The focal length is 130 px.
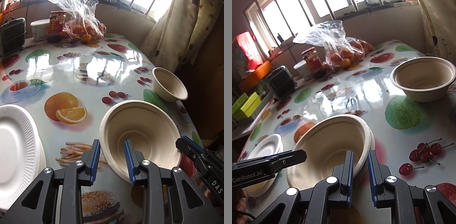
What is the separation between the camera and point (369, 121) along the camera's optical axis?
0.774 feet

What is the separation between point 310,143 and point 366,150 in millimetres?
107

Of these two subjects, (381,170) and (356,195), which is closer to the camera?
(381,170)

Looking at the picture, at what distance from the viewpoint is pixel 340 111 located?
11.72 inches

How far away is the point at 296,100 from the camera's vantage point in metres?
0.474

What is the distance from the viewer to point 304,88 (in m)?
0.525

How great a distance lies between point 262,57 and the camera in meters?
0.769

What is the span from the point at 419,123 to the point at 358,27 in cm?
64.0

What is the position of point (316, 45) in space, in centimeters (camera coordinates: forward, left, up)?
(53.4, 13.1, 30.5)

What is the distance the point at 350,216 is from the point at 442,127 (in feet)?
0.601

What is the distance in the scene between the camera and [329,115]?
307 mm

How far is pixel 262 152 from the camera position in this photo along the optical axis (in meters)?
0.302

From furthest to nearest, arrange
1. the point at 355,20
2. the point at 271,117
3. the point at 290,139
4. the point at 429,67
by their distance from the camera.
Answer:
the point at 355,20 → the point at 271,117 → the point at 290,139 → the point at 429,67

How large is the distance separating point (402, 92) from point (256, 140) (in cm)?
49.9

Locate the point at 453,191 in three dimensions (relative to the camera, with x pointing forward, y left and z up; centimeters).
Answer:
(8.8, -12.4, -9.1)

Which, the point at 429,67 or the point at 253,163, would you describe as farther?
the point at 429,67

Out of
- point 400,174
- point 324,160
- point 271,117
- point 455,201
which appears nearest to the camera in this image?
point 455,201

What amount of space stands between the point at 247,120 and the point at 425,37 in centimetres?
112.8

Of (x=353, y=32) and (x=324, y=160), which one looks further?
(x=353, y=32)

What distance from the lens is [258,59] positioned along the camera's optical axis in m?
0.722

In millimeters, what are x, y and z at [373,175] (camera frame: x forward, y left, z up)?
(79, -19, -43)

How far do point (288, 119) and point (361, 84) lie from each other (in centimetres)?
24.6

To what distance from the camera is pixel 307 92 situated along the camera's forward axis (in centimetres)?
47.5
